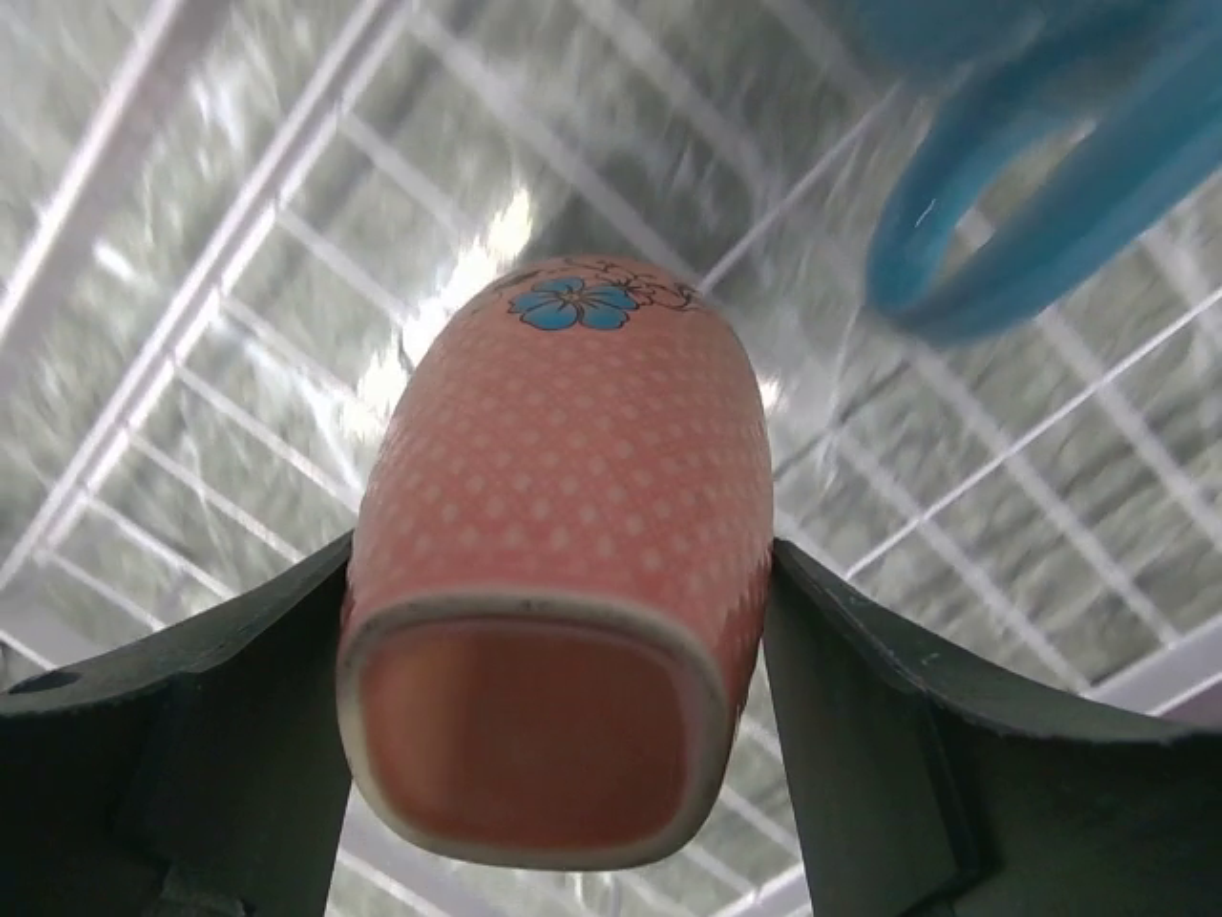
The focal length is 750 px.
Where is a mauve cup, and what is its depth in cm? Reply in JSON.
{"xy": [562, 553], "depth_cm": 9.9}
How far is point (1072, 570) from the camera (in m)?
0.25
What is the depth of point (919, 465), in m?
0.24
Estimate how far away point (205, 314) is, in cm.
23.1
